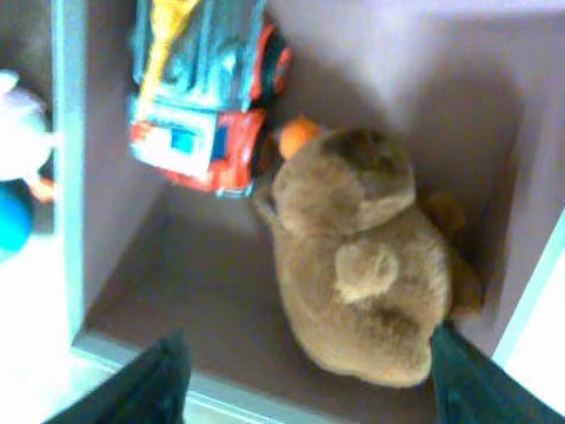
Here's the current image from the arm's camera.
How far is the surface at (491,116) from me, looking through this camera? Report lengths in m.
It's roughly 0.195 m from the lens.
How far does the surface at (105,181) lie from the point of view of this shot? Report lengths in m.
0.196 m or so.
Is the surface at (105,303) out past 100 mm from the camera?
yes
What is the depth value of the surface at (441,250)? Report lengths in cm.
Around 15.5 cm.
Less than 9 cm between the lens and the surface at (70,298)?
no
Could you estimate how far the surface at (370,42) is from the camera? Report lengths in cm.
The camera is 19.9 cm from the surface at (370,42).
